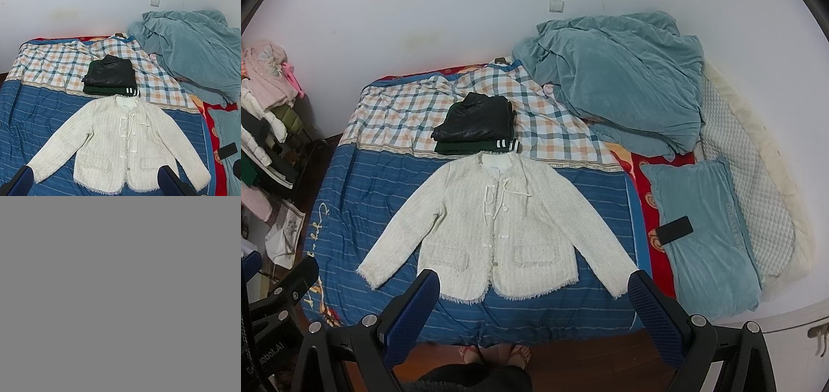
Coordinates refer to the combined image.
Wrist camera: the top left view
depth of the blue striped bedspread near (20,127) -> Estimated at 27 inches.
Let me know the depth of the cream tweed jacket near (118,142). -> Looks like 28 inches.
The teal blanket near (191,49) and the blue striped bedspread near (20,127): distance? -> The distance is about 45 inches.
Give me the depth of the teal blanket near (191,49). -> Looks like 34 inches.
